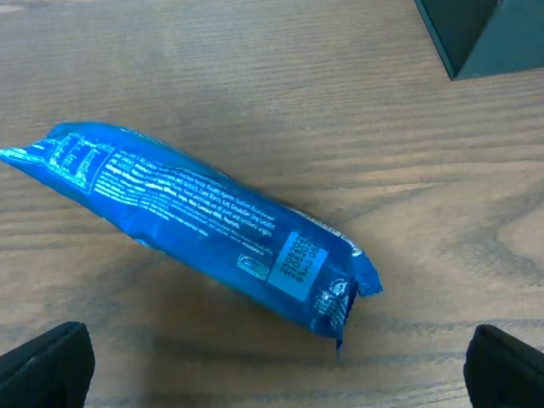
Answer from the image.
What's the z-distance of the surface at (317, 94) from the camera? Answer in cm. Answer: Approx. 24.6 cm
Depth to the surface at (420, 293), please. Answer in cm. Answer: Approx. 19.7 cm
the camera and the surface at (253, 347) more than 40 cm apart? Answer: No
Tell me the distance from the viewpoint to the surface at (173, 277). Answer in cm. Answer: Approx. 20.1 cm
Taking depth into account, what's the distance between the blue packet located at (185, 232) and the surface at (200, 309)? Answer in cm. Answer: Approx. 4.3 cm
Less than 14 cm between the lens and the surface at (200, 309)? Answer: No
